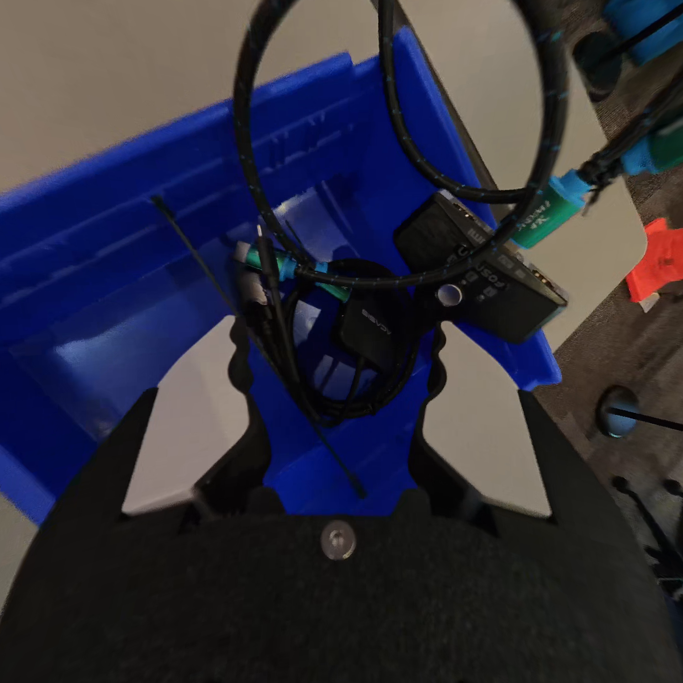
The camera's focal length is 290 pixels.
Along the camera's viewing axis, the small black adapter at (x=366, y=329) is 213 mm out.
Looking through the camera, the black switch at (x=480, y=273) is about 154 mm away.
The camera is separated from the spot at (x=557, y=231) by 304 mm.
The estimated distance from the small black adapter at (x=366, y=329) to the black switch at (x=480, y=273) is 86 mm.
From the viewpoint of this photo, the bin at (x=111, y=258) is 162 mm away.
